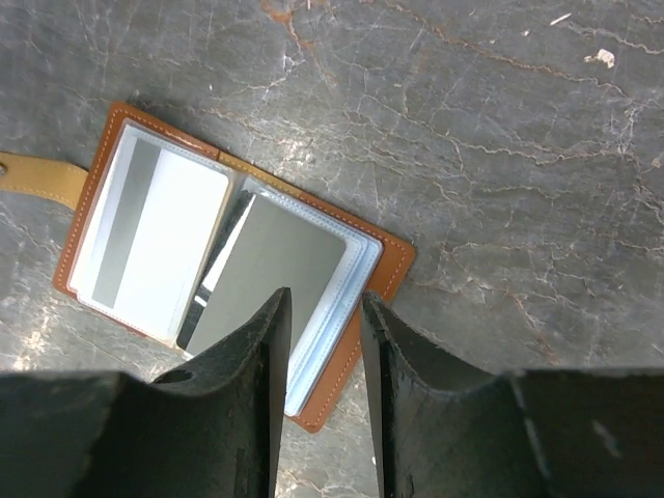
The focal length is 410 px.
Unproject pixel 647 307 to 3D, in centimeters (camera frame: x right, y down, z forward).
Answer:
(13.2, 2.4, 16.7)

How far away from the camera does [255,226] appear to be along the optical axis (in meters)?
0.186

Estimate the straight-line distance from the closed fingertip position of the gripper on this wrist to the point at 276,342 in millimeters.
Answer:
50

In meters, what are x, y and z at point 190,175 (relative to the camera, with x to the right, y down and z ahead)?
(-0.065, -0.035, 0.188)

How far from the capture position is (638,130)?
0.159 metres

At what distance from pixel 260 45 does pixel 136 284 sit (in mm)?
129

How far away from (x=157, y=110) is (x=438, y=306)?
0.538 feet

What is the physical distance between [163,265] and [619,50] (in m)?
0.215

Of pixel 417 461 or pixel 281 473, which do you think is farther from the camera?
pixel 281 473

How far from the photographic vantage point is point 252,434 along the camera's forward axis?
0.071 metres

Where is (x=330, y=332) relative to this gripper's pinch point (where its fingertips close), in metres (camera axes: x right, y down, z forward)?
(0.002, 0.020, 0.037)

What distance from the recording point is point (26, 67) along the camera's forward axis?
20.9 cm

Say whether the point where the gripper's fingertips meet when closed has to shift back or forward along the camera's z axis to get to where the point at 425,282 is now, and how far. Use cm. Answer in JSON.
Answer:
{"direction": "forward", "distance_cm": 3.4}

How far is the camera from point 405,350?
0.089 m

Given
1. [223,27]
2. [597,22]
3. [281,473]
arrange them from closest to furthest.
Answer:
[597,22]
[223,27]
[281,473]

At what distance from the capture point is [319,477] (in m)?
0.209

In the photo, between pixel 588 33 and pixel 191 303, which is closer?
pixel 588 33

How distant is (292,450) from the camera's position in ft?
0.687

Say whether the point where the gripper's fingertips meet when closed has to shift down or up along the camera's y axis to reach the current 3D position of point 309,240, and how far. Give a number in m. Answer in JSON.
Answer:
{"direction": "up", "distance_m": 0.022}

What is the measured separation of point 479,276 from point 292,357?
93 millimetres

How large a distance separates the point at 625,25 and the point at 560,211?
7.3 centimetres

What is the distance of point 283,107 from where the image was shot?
18.5 cm

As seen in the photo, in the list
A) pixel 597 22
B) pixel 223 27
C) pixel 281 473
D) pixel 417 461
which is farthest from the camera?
pixel 281 473

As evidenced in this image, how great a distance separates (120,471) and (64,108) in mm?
230

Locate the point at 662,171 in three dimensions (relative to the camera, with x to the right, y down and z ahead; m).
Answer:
(0.131, -0.031, 0.159)

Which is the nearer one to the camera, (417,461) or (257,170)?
(417,461)

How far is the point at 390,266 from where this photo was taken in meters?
0.180
